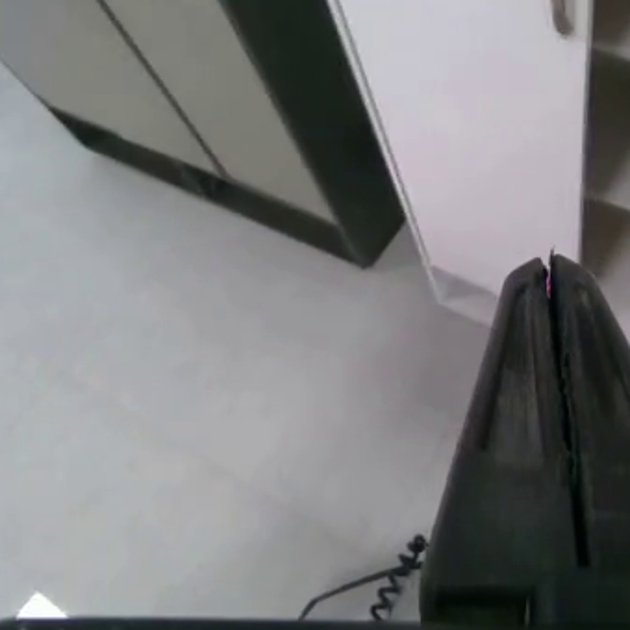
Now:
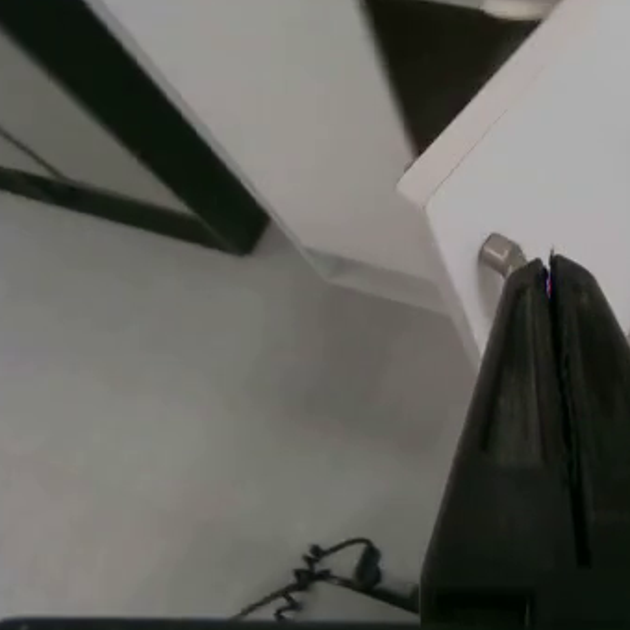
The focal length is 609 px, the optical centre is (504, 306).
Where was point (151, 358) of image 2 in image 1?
[270, 348]
